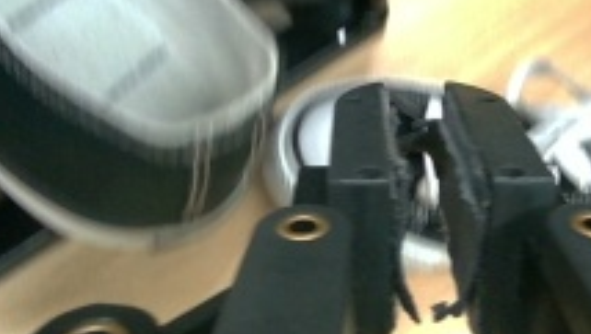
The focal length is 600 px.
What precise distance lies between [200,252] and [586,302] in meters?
0.235

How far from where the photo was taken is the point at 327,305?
6.3cm

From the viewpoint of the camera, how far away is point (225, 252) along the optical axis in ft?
0.926

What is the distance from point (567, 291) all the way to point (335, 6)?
0.256 m

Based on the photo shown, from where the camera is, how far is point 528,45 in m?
0.336

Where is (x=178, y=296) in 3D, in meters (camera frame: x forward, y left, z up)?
(0.274, 0.050, -0.057)

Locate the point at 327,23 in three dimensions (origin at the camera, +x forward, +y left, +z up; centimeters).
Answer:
(31.3, -1.7, 7.5)

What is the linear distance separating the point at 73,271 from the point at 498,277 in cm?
23.3

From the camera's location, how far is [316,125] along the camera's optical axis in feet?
0.880

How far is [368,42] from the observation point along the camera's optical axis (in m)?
0.331

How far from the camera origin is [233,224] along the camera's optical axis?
11.32 inches

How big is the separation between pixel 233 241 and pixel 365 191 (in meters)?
0.209

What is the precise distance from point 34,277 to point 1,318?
2.0 cm

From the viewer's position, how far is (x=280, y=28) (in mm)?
310

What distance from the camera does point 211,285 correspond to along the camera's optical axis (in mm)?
276

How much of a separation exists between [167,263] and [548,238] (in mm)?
228

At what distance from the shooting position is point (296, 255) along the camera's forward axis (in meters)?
0.072

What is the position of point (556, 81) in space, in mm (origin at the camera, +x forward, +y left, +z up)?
(327, -150, 49)
